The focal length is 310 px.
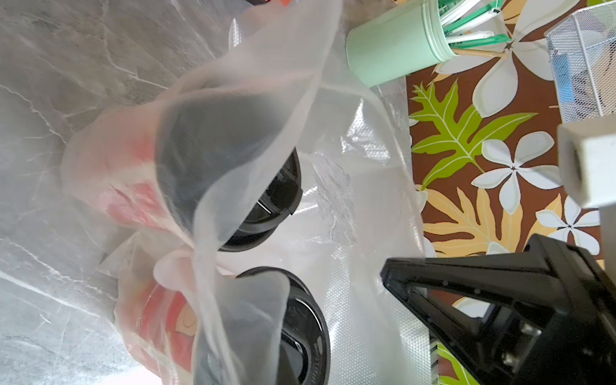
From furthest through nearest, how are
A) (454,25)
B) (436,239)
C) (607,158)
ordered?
(436,239), (454,25), (607,158)

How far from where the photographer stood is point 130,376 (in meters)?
0.270

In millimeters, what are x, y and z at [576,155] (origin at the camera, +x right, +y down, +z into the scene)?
(115, -15, 154)

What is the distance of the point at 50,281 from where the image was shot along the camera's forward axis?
0.750 feet

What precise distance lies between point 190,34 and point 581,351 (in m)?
0.389

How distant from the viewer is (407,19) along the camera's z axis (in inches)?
19.84

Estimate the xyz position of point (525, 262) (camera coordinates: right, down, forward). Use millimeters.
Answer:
(116, 36, 191)

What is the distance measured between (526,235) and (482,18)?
38.4cm

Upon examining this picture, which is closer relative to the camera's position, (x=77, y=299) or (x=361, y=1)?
(x=77, y=299)

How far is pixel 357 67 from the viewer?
57.7 centimetres

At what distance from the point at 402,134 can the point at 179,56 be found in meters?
0.527

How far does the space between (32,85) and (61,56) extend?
34 millimetres

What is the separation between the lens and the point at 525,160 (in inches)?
26.30

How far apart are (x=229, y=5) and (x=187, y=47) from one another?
9.1cm

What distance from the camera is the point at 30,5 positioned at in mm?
227

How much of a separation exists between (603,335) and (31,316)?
13.73 inches

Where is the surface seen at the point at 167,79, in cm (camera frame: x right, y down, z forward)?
(-14.9, -11.2, 31.4)

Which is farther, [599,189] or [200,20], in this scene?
[200,20]

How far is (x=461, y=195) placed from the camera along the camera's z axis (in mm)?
741

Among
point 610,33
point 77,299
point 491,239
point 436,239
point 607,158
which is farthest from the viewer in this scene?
point 436,239

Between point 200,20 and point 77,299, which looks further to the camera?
point 200,20

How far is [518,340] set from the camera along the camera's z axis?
17.7cm

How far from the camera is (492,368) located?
7.19 inches
